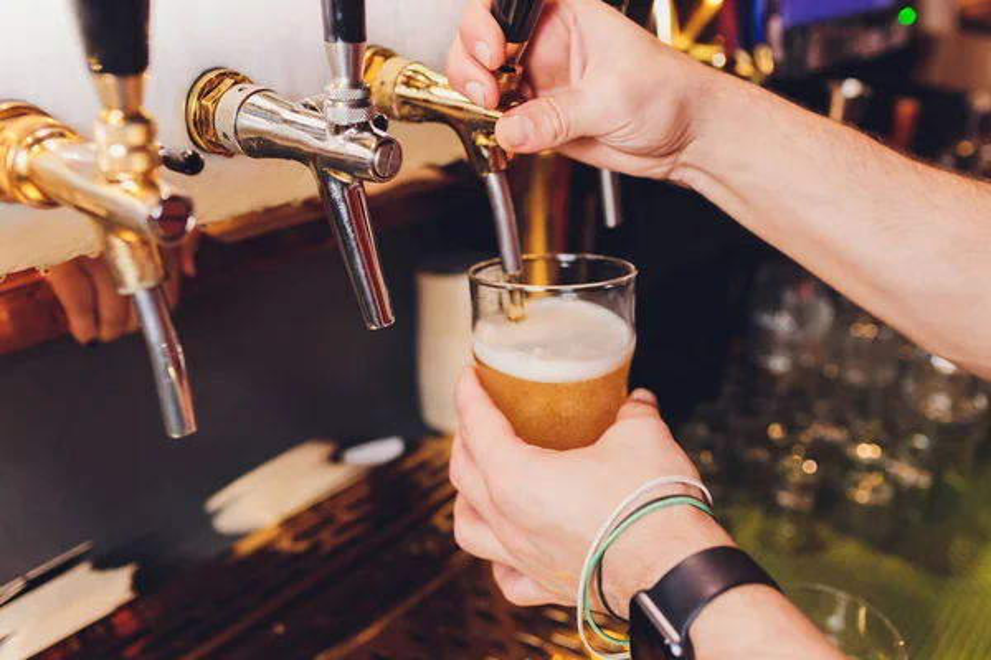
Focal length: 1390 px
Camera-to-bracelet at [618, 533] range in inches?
25.8 in
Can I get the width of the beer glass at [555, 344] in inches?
3.2 in
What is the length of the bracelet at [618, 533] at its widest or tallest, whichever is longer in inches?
2.8 in
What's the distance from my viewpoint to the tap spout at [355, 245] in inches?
23.5 in
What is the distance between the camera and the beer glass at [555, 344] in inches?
28.0 in
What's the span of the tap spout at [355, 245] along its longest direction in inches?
2.9 in
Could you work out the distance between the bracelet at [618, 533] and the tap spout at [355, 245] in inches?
7.3 in
